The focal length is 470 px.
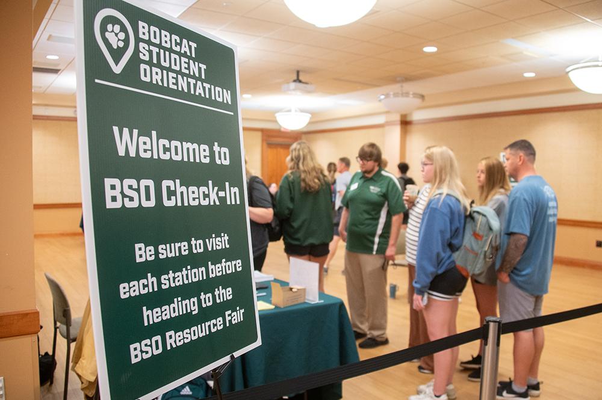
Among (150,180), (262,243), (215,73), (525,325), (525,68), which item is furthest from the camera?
(525,68)

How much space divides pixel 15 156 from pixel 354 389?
2.37 meters

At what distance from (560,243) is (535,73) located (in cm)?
289

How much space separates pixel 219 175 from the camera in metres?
1.23

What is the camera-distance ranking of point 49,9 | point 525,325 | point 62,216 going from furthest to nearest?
point 62,216, point 49,9, point 525,325

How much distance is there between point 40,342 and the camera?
3.89 m

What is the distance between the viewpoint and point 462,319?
15.1 feet

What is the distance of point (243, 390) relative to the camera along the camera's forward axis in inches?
55.0

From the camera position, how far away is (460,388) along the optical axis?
3.07 meters

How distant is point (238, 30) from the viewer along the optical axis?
525cm

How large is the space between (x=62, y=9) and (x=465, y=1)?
12.2ft

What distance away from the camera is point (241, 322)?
1.25 meters

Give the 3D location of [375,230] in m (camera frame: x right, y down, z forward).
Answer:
(0.59, 0.24, 3.71)

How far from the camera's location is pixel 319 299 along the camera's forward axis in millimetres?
2576

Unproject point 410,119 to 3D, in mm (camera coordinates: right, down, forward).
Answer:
(2467, -1821, 10711)

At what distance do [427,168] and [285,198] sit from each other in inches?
49.3

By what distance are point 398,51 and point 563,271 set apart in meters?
4.29

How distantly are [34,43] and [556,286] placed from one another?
7.26 m

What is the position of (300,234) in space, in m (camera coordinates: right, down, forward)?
(-0.01, 0.28, 3.79)

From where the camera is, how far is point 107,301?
0.92 m

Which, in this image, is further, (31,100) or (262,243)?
(262,243)

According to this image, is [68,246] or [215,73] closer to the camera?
[215,73]

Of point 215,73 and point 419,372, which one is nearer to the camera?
point 215,73
